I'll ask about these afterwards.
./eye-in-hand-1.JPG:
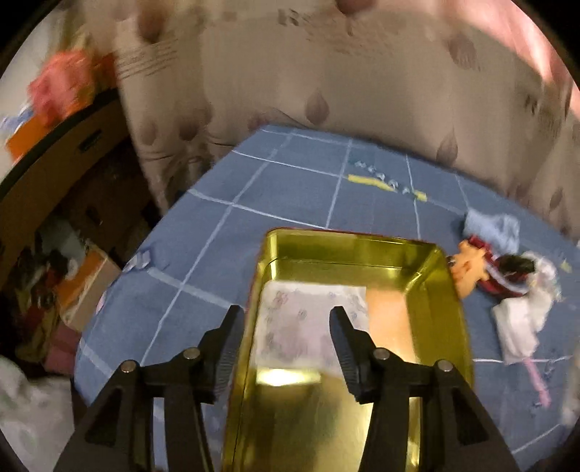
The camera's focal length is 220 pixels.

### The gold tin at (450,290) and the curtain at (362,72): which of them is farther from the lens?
curtain

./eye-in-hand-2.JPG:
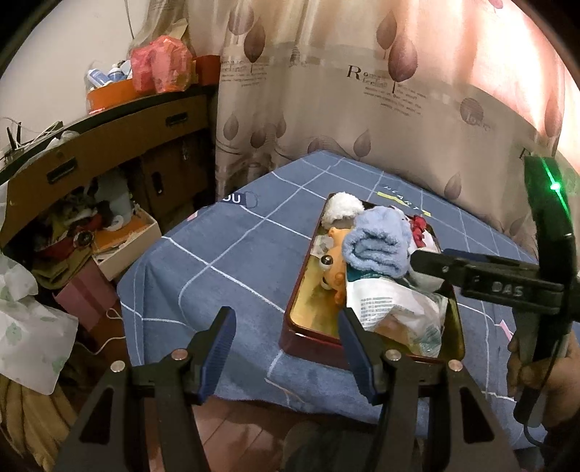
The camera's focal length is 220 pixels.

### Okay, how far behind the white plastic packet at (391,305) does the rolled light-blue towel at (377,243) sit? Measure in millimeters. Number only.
26

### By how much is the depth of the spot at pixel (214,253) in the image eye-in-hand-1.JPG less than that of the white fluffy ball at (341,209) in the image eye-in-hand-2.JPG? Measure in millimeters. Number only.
47

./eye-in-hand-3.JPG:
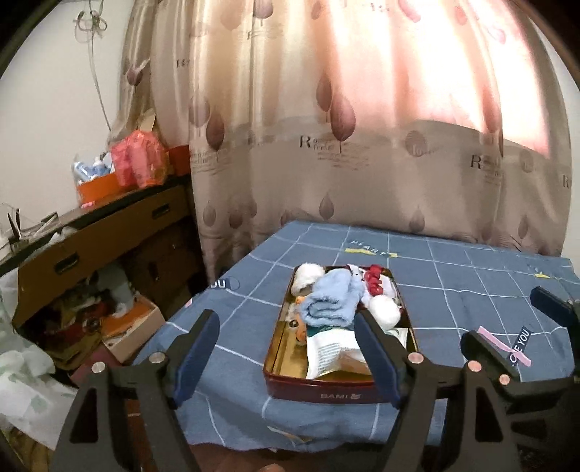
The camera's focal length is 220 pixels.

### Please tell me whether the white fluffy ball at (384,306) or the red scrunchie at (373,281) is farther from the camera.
red scrunchie

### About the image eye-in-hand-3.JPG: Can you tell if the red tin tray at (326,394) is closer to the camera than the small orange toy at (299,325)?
Yes

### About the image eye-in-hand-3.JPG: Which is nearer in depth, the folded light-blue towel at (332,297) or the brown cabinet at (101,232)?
folded light-blue towel

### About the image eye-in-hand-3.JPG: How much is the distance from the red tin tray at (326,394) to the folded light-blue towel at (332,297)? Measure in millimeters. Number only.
107

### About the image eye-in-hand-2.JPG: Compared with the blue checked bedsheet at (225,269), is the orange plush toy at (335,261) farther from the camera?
No

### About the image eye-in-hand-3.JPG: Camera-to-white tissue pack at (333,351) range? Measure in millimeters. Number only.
208

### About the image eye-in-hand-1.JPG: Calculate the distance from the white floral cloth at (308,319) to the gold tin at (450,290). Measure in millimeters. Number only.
130

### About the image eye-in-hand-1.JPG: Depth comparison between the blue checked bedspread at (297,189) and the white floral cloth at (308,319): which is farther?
blue checked bedspread

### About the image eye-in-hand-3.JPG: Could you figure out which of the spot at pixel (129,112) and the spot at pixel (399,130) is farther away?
spot at pixel (129,112)

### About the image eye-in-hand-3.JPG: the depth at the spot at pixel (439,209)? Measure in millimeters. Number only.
543

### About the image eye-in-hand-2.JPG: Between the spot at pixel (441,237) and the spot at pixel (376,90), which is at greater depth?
spot at pixel (376,90)

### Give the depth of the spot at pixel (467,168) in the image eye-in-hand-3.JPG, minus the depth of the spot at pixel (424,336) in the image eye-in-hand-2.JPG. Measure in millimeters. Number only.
304

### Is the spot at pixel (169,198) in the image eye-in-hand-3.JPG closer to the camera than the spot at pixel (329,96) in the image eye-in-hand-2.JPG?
No

